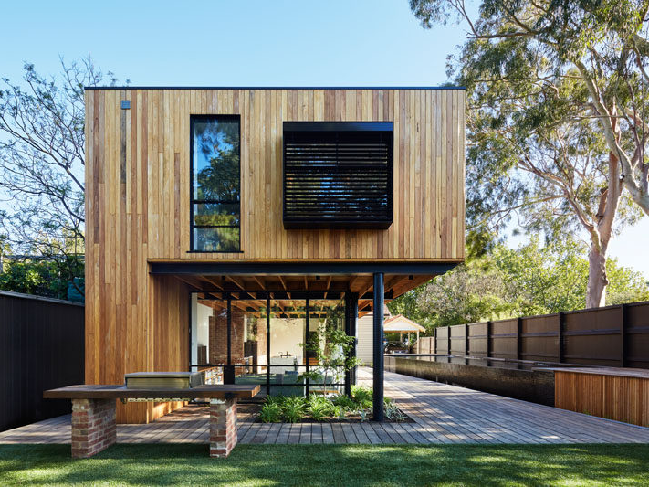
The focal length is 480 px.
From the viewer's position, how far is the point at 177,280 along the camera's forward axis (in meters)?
9.09

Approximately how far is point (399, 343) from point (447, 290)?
5644 mm

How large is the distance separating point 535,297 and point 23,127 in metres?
30.5

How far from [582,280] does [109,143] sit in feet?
106

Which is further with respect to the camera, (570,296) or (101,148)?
(570,296)

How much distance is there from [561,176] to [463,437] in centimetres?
1416

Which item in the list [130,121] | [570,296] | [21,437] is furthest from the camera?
[570,296]

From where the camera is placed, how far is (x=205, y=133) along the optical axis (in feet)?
25.9

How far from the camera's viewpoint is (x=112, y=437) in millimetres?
6058

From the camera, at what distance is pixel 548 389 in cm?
955

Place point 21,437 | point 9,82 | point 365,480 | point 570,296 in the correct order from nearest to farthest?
point 365,480 < point 21,437 < point 9,82 < point 570,296

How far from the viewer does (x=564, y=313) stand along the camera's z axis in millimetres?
12328

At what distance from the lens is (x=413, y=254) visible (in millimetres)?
7790

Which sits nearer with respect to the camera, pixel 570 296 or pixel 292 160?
pixel 292 160

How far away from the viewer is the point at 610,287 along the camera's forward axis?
34523 mm

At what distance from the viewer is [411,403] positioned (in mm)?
9645

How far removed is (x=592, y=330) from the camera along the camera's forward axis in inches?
429

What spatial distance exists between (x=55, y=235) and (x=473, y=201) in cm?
1485

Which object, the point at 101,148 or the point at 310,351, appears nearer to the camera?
the point at 101,148

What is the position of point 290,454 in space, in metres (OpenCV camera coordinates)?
(-0.39, 2.43, 5.54)

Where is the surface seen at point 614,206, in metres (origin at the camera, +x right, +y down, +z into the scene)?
(9.42, -1.18, 15.89)

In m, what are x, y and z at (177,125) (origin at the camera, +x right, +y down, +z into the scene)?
(-2.39, -1.91, 7.77)

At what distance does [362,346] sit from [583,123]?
1516 cm
